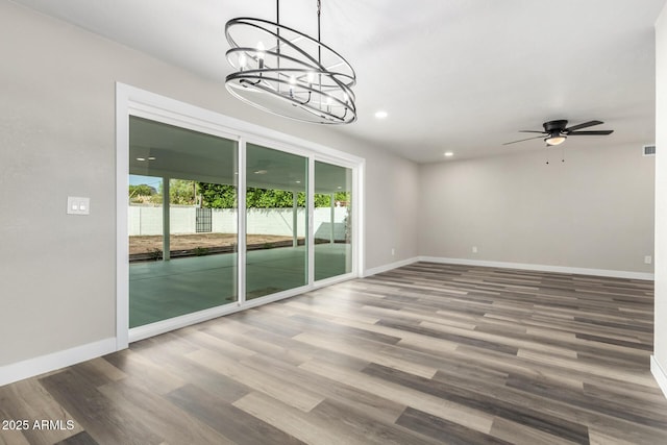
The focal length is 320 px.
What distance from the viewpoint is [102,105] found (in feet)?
8.53

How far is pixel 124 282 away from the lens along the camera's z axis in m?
2.75

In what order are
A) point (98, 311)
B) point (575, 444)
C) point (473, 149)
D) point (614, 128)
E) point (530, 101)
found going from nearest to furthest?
1. point (575, 444)
2. point (98, 311)
3. point (530, 101)
4. point (614, 128)
5. point (473, 149)

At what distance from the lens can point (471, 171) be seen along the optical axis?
773 centimetres

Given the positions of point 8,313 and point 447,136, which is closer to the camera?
point 8,313

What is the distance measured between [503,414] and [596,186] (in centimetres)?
655

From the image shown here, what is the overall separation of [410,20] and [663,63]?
172 centimetres

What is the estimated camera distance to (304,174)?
489 cm

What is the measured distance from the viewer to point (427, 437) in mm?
1627

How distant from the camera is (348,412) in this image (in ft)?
6.05

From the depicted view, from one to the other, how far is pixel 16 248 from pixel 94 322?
775 millimetres

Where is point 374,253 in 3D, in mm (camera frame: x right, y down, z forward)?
(834, 634, 6426)

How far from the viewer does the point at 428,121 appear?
4805 mm

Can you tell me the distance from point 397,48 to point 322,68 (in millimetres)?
1302

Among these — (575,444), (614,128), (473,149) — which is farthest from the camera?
(473,149)

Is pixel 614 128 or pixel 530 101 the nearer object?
pixel 530 101

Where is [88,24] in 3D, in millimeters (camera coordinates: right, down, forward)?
(-1884, -1520, 2434)

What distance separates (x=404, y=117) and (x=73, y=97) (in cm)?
378

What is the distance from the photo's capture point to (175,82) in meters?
3.12

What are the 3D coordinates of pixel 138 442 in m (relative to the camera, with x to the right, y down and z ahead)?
(-0.97, 1.10, 1.58)

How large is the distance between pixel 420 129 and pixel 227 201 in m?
3.34

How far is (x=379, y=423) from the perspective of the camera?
1739mm

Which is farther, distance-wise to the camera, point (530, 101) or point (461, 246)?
point (461, 246)
